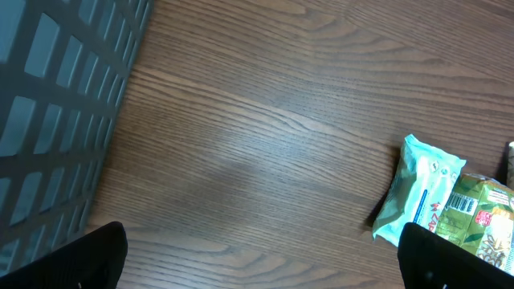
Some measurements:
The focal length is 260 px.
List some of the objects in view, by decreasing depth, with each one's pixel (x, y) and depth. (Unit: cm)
1. green juice box: [477, 217], 29.0 cm
2. light blue plastic packet: [426, 177], 28.4 cm
3. gray plastic basket: [66, 65], 13.3 cm

